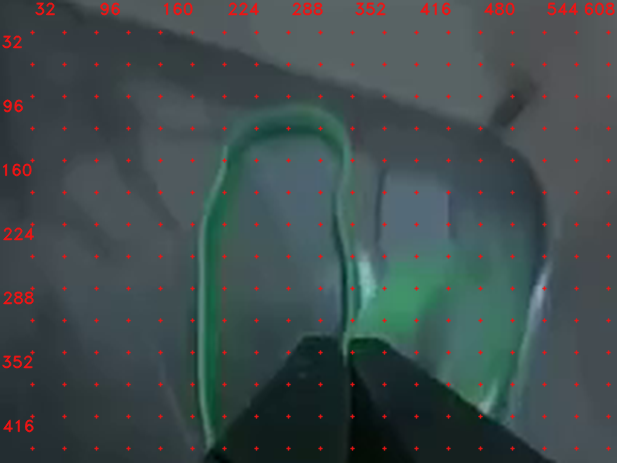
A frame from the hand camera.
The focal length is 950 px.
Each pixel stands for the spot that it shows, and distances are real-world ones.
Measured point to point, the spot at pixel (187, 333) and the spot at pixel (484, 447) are 4.2 inches apart.
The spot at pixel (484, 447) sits 3.1 inches from the camera.
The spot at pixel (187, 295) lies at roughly 7.0 inches from the camera.
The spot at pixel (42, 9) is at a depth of 7.5 inches.
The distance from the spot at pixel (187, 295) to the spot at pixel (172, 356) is 0.5 inches.
